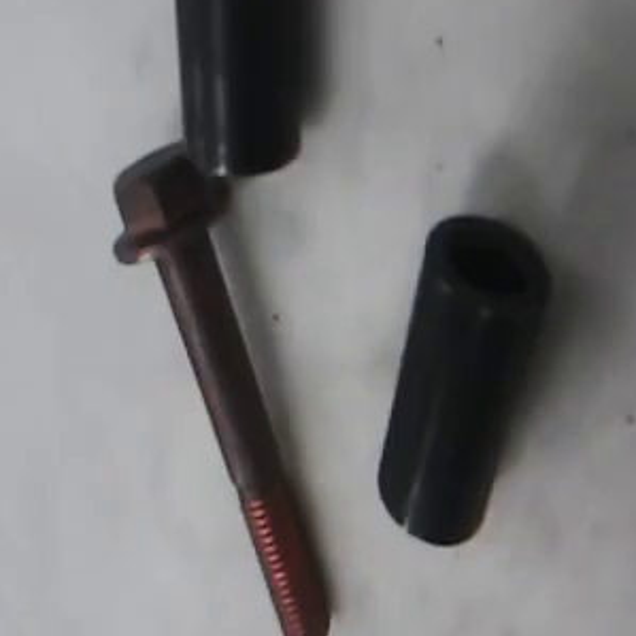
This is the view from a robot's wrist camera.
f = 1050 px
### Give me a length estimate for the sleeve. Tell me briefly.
Around 43 mm, longest side.

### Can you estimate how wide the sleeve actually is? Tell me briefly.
Maybe 14 mm.

